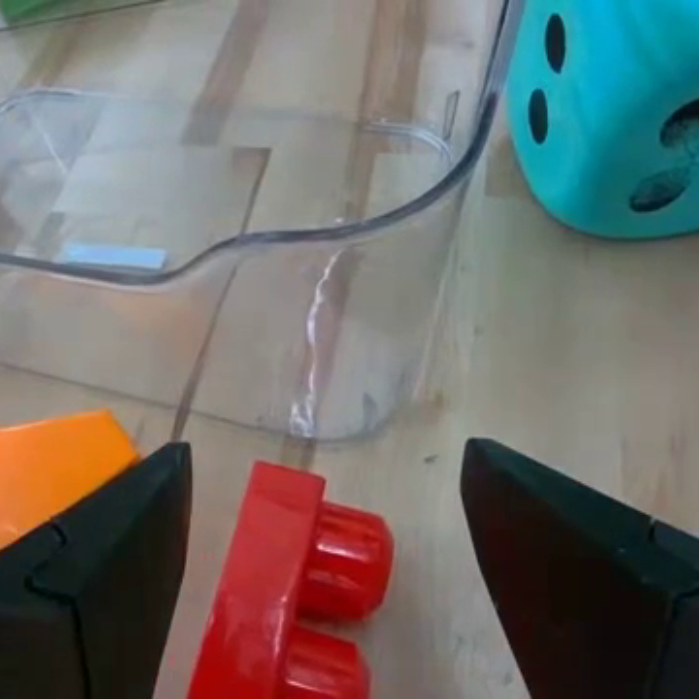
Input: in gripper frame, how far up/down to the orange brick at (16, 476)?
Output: down: 3.4 cm
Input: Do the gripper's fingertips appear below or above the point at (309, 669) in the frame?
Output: above
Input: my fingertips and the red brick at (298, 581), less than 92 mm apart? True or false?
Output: true
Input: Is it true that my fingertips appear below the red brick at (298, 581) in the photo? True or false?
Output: false
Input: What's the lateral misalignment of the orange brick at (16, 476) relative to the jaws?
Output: left: 8.0 cm
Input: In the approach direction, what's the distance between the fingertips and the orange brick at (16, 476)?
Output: approx. 5.2 cm
